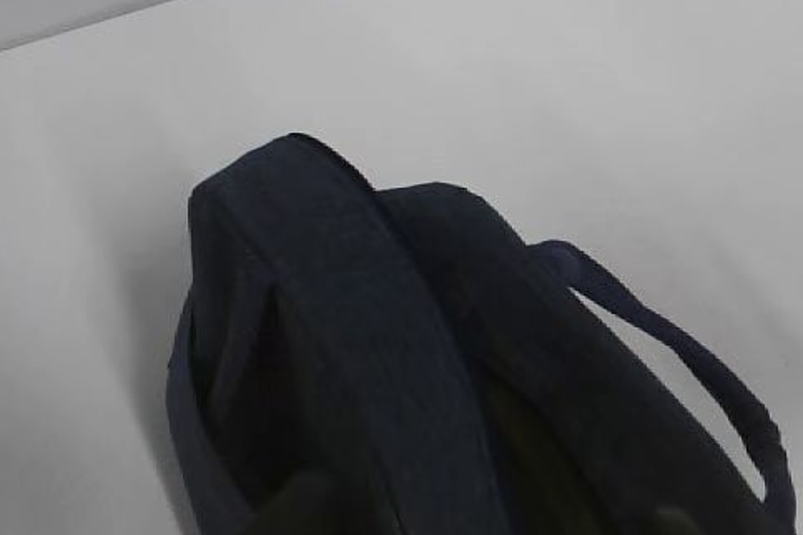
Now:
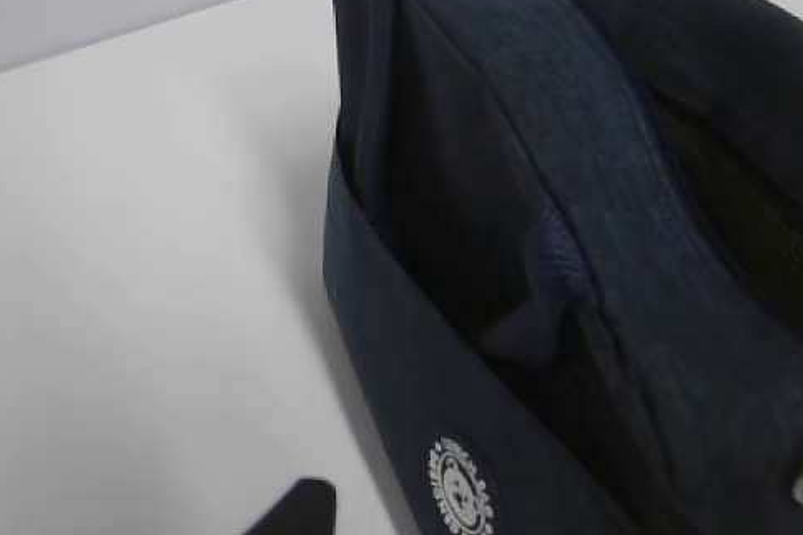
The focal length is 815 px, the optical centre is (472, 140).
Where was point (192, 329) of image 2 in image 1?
[51, 435]
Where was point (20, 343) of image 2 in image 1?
out of view
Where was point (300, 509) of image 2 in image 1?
on the gripper
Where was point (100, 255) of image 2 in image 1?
out of view
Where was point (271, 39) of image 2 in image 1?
[133, 95]
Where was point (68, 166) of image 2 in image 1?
out of view
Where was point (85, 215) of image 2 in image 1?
out of view
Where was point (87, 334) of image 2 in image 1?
out of view
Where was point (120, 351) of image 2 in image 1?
out of view
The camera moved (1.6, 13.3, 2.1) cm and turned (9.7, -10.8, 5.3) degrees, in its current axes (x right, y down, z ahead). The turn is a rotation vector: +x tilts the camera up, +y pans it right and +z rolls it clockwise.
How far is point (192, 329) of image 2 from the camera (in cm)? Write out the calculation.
In image 1: (51, 435)
Lens distortion: small
Without the rotation = (51, 435) rotated by (-9.7, 10.8, -5.3) degrees = (240, 606)
Shift in y = 606 - 329 = 277 px
Pixels from centre = 606 - 140 = 466 px
Depth = (focal length * move down - pixels from centre * move ahead) / shift = (815 * 13.3 - 466 * 2.1) / 277 = (10839.5 - 978.6) / 277 = 9860.9 / 277 = 35.6 cm
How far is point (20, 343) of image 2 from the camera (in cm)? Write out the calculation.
In image 1: out of view, so can't triangulate
Depth ~ 35.3 cm
